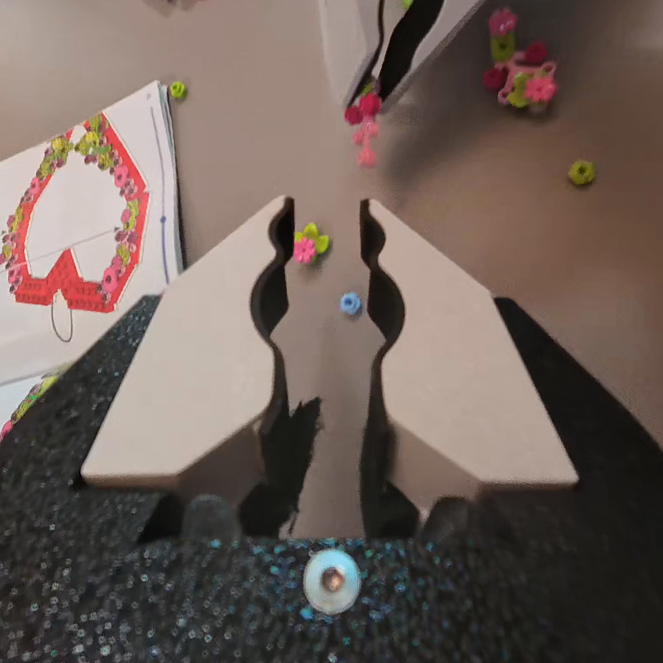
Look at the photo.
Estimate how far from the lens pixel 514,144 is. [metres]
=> 0.161 m
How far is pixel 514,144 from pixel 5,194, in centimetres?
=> 25.6 cm
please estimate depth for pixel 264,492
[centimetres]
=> 18.4 cm
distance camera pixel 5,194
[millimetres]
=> 245 mm
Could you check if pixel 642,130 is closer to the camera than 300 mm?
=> yes
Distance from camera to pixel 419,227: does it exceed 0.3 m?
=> no
